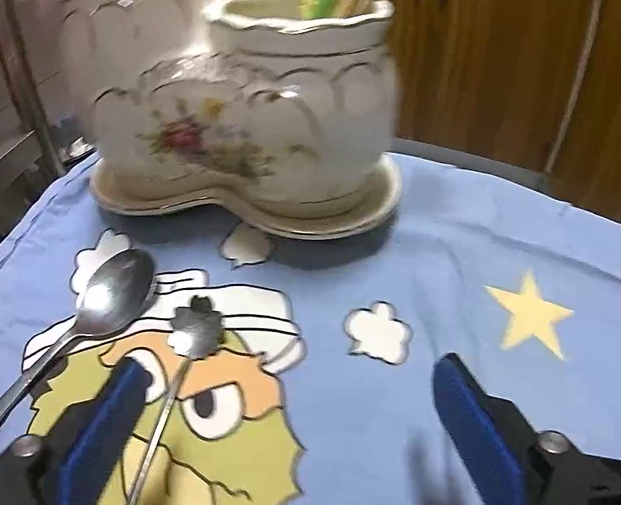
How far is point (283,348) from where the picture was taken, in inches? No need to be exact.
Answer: 7 in
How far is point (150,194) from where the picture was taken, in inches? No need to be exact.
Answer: 8 in
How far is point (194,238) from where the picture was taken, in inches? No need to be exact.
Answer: 9 in
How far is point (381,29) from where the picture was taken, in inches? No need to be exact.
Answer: 6 in
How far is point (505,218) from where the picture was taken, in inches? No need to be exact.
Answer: 9 in
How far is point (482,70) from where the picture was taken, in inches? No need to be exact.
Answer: 34 in
